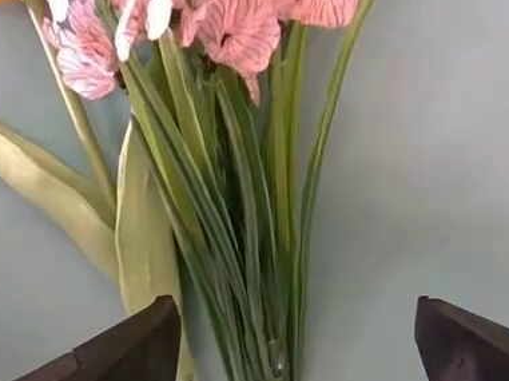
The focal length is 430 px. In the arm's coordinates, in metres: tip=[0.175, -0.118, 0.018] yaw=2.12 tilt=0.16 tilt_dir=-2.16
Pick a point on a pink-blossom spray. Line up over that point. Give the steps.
Pink-blossom spray: pixel (233, 222)
Going straight down, the gripper lands at: (300, 290)
Error right in the image ≈ -0.019 m
Error up in the image ≈ 0.021 m
Image right, in the arm's axes = (cos(yaw), sin(yaw)) = (cos(2.12), sin(2.12)) = (-0.522, 0.853)
Image up, in the arm's axes = (-sin(yaw), cos(yaw)) = (-0.853, -0.522)
Move = error right × image right + error up × image up = -0.019 × (-0.522, 0.853) + 0.021 × (-0.853, -0.522) = (-0.008, -0.027) m
Target = tip + move = (0.175, -0.118) + (-0.008, -0.027) = (0.167, -0.145) m
Distance to move = √((-0.008)² + (-0.027)²) = 0.028 m
Lined up already (within 0.02 m)? 0.028 ≥ 0.02, so no
